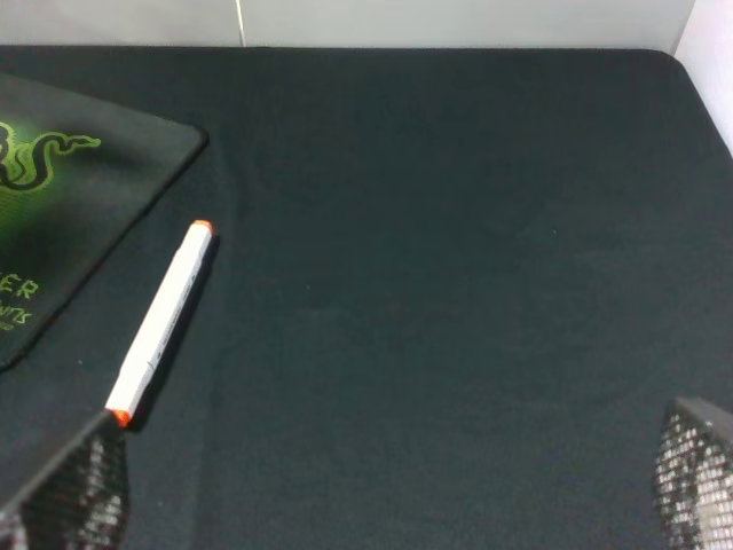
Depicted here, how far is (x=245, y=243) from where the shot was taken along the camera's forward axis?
474mm

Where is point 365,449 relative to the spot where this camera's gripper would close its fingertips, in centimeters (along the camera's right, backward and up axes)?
(-0.3, -25.7, -6.2)

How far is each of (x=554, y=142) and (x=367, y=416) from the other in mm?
281

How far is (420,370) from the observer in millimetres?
408

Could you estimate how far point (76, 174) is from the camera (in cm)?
51.4

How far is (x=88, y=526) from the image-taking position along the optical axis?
11.0 centimetres

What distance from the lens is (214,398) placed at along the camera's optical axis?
1.305 ft

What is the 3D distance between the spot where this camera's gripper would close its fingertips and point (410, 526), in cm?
25.0

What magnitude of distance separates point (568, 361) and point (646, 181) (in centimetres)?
17.9

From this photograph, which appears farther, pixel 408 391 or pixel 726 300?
pixel 726 300

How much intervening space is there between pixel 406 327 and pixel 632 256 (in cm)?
16.5

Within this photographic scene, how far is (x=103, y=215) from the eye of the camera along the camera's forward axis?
489 millimetres

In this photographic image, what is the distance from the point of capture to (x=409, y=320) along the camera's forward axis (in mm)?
432

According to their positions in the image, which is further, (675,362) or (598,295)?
(598,295)

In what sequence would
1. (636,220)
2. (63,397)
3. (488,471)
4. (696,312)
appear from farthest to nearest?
(636,220) → (696,312) → (63,397) → (488,471)

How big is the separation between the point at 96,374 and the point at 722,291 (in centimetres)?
39.1

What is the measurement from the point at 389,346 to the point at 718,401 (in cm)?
18.9

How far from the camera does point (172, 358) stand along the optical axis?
415mm

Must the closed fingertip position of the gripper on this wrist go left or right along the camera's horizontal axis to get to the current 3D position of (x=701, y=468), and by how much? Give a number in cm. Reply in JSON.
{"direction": "right", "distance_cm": 5.0}

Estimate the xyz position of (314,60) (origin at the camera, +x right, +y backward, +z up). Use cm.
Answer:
(-4.4, -61.5, 19.4)

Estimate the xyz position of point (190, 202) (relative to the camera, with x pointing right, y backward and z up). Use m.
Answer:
(-0.125, -0.500, 0.056)

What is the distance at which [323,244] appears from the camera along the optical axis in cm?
47.3

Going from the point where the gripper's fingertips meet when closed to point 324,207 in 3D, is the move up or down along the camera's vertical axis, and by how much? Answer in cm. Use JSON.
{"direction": "up", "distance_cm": 8.2}

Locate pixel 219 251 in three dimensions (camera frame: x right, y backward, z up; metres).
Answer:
(-0.098, -0.469, 0.019)

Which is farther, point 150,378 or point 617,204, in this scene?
point 617,204

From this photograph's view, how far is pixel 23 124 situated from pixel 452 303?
370 millimetres

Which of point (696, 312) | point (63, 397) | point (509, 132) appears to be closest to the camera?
point (63, 397)
